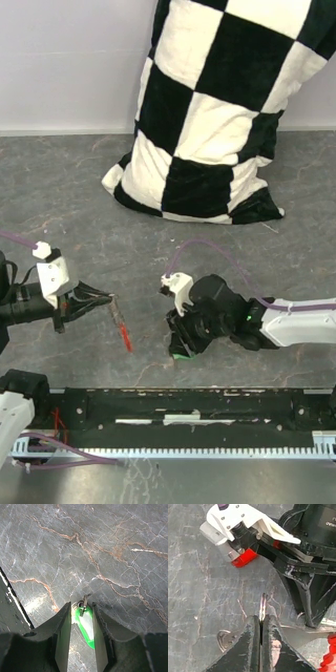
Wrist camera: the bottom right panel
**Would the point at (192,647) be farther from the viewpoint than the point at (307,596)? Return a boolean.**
true

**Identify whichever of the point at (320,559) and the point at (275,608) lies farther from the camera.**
point at (275,608)

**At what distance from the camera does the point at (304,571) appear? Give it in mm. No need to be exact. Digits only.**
297

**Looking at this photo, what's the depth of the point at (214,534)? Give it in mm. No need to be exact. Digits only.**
267

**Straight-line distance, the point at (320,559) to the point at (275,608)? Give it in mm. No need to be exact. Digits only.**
124

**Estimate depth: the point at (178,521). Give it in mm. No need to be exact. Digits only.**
482

